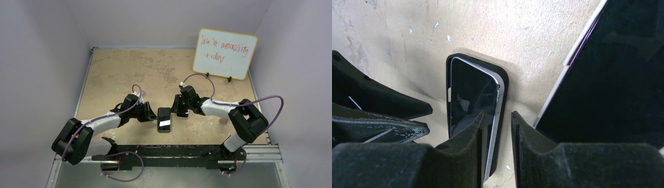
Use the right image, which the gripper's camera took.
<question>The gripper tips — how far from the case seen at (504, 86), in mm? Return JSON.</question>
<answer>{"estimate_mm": 26}</answer>
